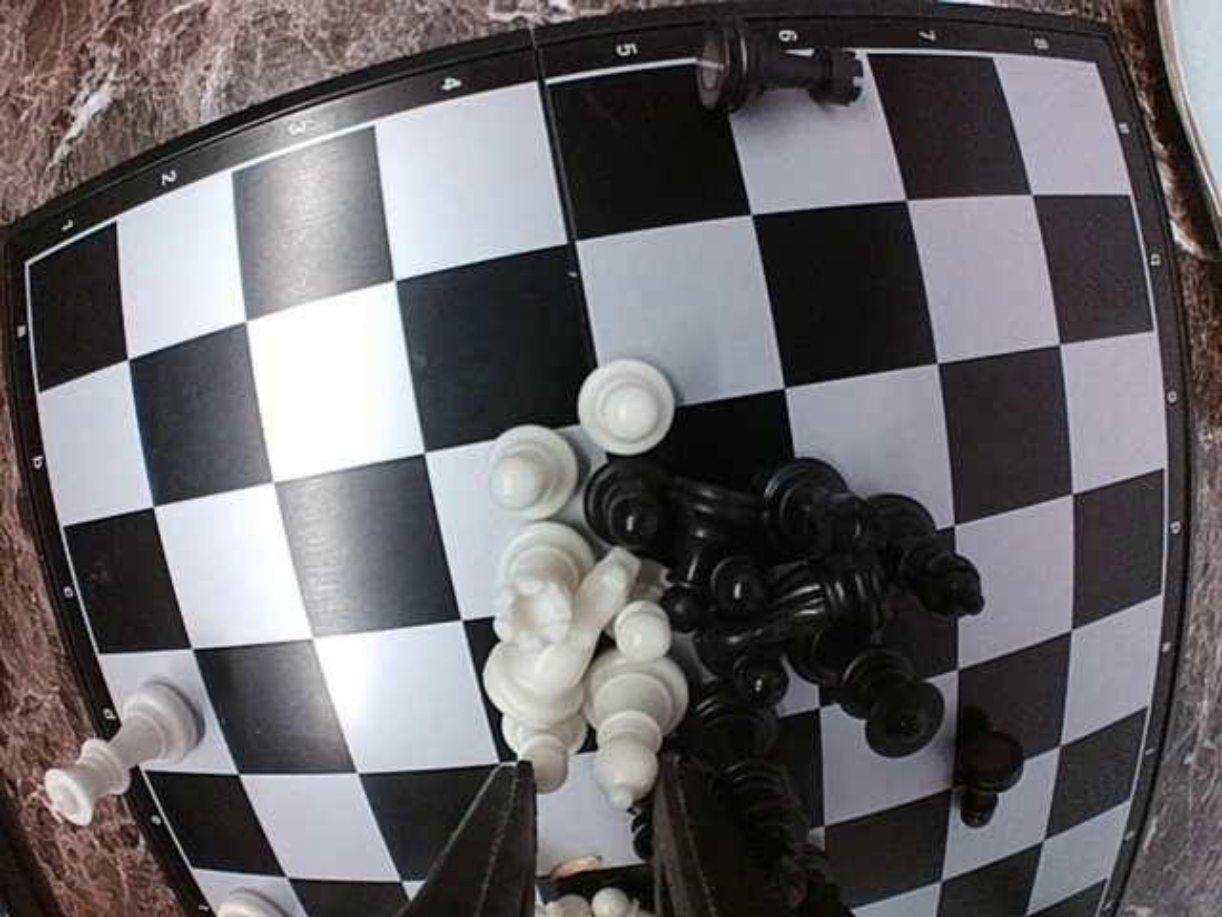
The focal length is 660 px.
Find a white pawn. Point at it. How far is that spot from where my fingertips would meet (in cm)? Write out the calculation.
Where the fingertips would meet: at (595, 791), depth ≈ 9.4 cm
White pawn: at (625, 400), depth ≈ 10.4 cm
Ahead = object depth - fingertip depth = 10.4 - 9.4 = 1.0 cm
Right of the fingertips ≈ 0.5 cm
Down from the fingertips ≈ -6.1 cm
Total distance = √(ahead² + right² + down²) = √(1.0² + 0.5² + (-6.1)²) = 6.2 cm
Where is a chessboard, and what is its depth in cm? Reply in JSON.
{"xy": [281, 325], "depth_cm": 11.1}
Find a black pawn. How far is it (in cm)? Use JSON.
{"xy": [986, 755], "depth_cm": 11.0}
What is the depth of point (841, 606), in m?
0.094
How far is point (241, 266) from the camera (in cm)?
11.0
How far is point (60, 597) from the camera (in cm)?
11.9
